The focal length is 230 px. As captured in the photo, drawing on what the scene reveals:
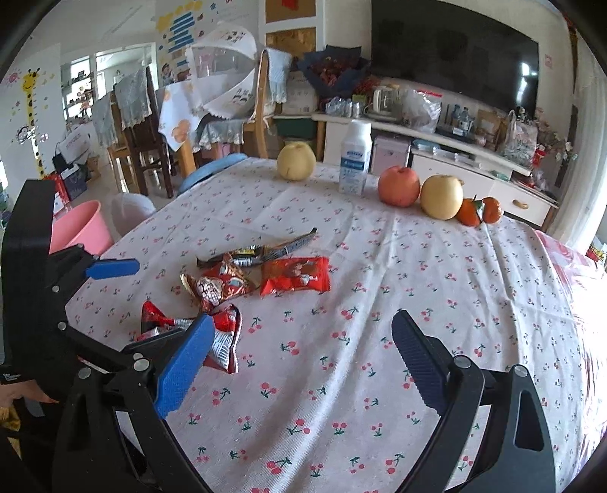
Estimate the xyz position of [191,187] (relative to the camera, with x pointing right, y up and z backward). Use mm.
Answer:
(-257, 144, -467)

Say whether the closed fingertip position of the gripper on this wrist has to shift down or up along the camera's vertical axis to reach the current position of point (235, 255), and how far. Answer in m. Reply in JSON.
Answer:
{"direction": "up", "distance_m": 0.032}

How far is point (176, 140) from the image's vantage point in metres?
1.15

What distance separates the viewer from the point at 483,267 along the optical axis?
10.53 inches

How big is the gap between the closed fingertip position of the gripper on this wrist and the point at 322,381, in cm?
8.2

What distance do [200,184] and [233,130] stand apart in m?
1.09

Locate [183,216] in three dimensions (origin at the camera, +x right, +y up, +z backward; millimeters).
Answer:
(-211, 60, -364)

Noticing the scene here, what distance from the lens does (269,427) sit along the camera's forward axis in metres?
0.14

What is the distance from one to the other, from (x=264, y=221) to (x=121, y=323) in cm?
24.8

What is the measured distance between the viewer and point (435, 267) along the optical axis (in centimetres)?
27.1

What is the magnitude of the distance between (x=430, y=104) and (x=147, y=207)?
1367 mm

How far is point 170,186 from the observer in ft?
4.47

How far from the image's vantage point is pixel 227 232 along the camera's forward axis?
0.33 m

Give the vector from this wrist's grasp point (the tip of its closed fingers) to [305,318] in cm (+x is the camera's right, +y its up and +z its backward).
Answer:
(-0.1, -2.9, -9.1)

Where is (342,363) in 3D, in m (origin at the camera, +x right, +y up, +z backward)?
(0.032, -0.096, -0.182)

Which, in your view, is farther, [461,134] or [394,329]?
[461,134]

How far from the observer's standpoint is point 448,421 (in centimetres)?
4.2

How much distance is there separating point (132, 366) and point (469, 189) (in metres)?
1.56

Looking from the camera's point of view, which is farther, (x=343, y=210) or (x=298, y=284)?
(x=343, y=210)

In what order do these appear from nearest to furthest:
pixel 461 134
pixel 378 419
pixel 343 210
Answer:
pixel 378 419, pixel 343 210, pixel 461 134

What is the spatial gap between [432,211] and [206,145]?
1550mm

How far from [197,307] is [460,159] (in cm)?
148.8

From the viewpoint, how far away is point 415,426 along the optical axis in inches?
5.22

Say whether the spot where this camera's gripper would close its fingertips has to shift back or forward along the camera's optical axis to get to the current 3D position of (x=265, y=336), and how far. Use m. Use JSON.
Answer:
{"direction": "forward", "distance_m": 0.075}

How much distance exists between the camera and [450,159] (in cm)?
111.3

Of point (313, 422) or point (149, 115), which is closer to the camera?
point (313, 422)

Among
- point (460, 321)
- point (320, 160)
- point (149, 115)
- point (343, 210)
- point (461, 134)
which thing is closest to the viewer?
point (460, 321)
